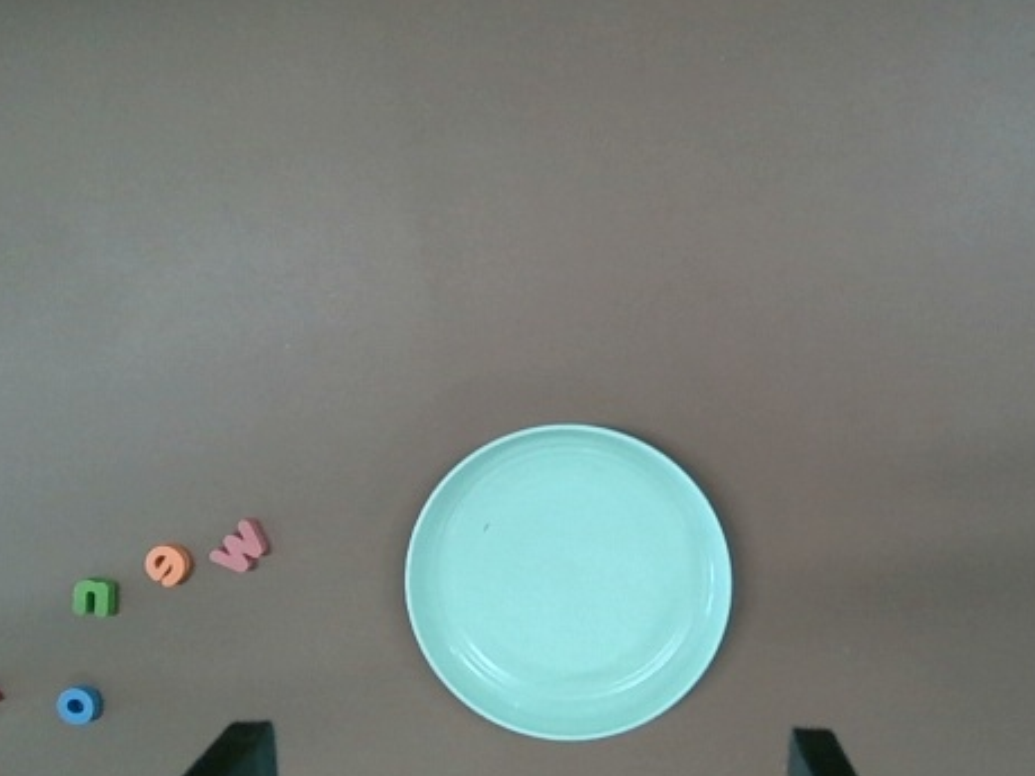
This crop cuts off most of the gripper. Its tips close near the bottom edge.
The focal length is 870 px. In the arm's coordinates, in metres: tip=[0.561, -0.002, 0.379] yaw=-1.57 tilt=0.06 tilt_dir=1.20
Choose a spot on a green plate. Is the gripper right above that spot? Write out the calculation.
Green plate: pixel (565, 583)
Going straight down, the gripper lands at: (605, 469)
Gap right in the image ~ -0.026 m
Gap up in the image ~ -0.073 m
Image right, in the arm's axes = (cos(yaw), sin(yaw)) = (cos(-1.57), sin(-1.57)) = (0.001, -1.000)
Image up, in the arm's axes = (-sin(yaw), cos(yaw)) = (1.000, 0.001)
Move = gap right * image right + gap up * image up = -0.026 * (0.001, -1.000) + (-0.073) * (1.000, 0.001) = (-0.073, 0.026) m
Goal = tip + move = (0.561, -0.002) + (-0.073, 0.026) = (0.488, 0.024) m
Distance to move = sqrt((-0.073)**2 + 0.026**2) = 0.077 m
Lined up (within 0.02 m)? 0.077 >= 0.02, so no
